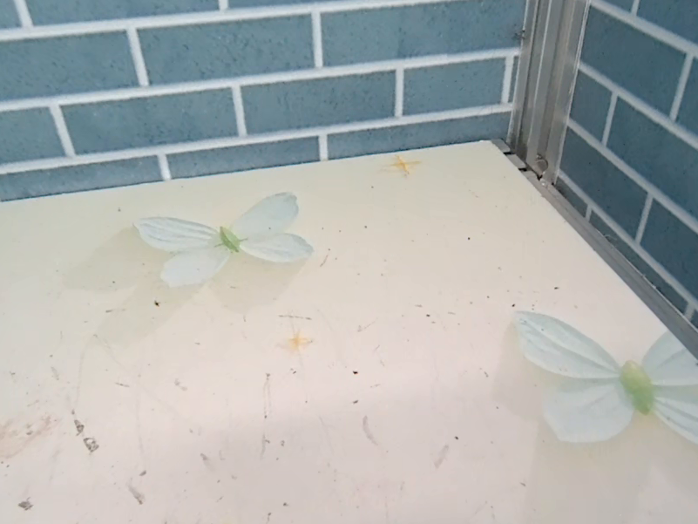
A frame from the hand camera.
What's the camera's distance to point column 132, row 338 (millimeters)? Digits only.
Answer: 299
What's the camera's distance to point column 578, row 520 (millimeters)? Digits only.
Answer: 210
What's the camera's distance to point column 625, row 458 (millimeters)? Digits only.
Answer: 233
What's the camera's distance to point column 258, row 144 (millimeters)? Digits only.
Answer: 482
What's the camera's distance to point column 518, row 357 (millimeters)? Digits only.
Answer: 283
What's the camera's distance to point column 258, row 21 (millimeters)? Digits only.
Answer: 439
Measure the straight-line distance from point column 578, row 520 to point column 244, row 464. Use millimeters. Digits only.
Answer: 132
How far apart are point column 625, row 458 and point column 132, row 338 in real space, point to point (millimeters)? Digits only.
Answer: 237
